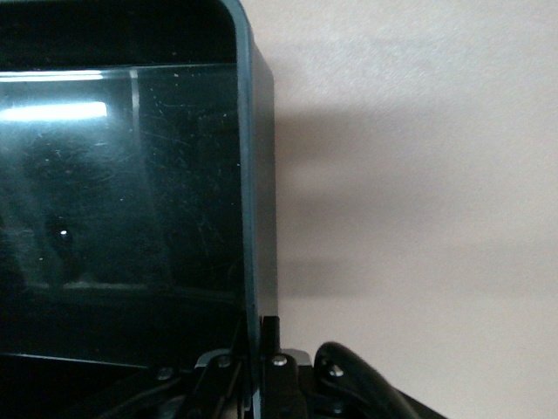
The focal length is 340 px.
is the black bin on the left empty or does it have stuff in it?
looks empty

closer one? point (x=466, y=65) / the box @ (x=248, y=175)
the box @ (x=248, y=175)

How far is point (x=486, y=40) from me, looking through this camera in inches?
around 6.7 inches

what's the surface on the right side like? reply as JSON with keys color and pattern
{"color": "light beige", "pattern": "plain"}

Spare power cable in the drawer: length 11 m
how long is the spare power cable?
The spare power cable is 11 m long.

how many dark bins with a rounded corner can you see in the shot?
just one

